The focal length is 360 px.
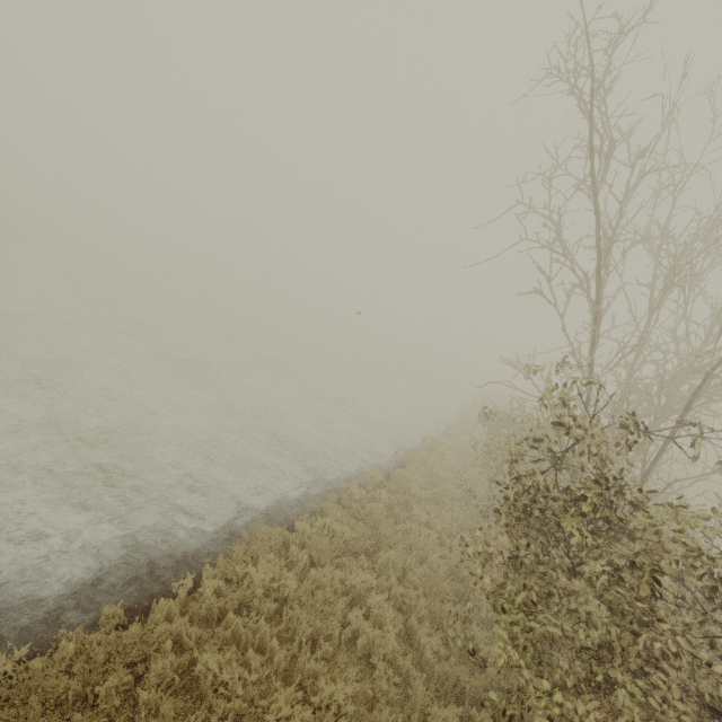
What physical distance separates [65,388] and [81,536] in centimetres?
710

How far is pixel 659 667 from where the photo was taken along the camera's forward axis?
14.0ft

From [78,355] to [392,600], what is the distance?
575 inches

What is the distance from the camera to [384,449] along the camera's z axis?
14289 mm

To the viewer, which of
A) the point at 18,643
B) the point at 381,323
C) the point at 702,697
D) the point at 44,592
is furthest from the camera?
the point at 381,323

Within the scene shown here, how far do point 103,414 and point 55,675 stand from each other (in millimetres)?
8268

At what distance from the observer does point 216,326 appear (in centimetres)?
2519

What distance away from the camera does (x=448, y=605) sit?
717 cm

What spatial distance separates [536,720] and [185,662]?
176 inches

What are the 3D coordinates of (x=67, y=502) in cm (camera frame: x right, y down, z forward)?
(-605, 291, 743)

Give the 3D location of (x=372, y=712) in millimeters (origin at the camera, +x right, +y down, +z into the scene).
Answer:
(174, 5171, 5312)

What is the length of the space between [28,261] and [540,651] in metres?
33.7

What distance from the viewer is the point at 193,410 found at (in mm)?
13125

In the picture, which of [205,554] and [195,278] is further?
[195,278]

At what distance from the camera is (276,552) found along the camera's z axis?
7.53m

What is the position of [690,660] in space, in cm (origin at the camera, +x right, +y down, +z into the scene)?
(409, 371, 447)

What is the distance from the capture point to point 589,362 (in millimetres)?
6832

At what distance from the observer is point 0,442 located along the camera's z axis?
8.60 m

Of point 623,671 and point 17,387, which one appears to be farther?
point 17,387

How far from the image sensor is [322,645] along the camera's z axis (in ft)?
19.1

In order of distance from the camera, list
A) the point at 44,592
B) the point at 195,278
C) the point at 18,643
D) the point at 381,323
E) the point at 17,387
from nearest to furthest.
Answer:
the point at 18,643 < the point at 44,592 < the point at 17,387 < the point at 195,278 < the point at 381,323

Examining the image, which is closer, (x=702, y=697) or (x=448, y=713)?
(x=702, y=697)
